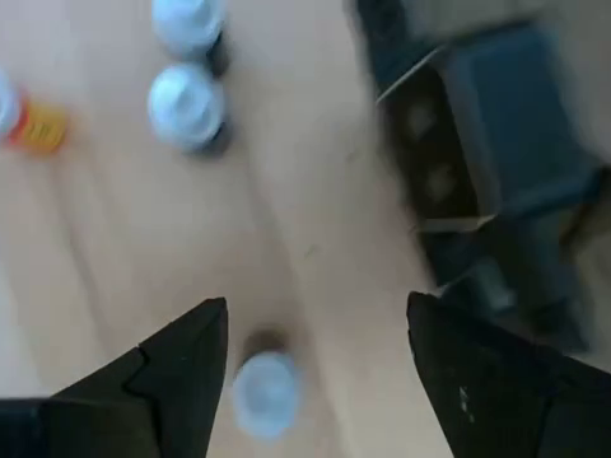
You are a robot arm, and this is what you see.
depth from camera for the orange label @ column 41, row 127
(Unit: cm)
~11.8 cm
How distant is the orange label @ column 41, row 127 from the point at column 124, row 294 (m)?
~0.058 m
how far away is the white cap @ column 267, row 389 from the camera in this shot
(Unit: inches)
~3.9 in
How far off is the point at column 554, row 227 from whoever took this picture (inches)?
~4.2 in
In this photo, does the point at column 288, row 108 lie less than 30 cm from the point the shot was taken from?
yep
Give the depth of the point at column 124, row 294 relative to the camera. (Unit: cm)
~13.3 cm
